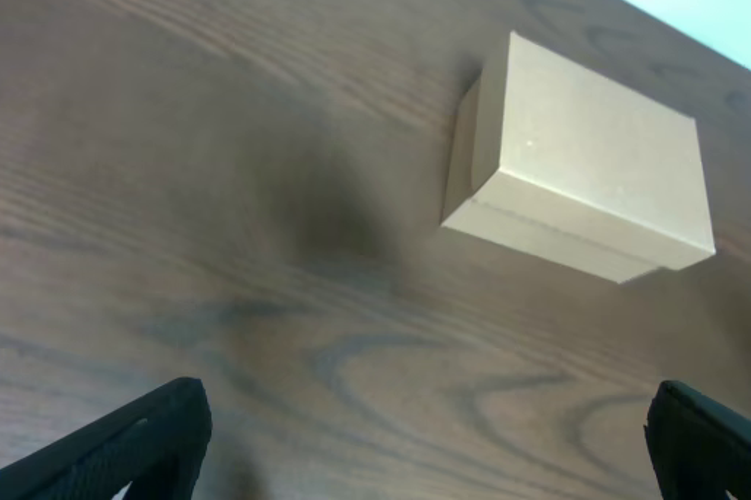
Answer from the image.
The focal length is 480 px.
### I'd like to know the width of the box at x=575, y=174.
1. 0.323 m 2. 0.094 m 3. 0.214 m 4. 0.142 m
3

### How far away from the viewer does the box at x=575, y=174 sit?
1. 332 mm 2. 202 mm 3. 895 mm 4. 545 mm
1

